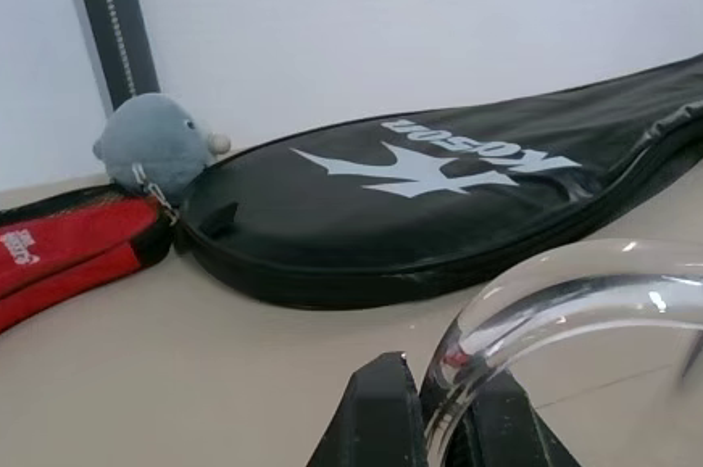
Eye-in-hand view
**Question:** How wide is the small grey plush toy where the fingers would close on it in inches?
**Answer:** 2.7 in

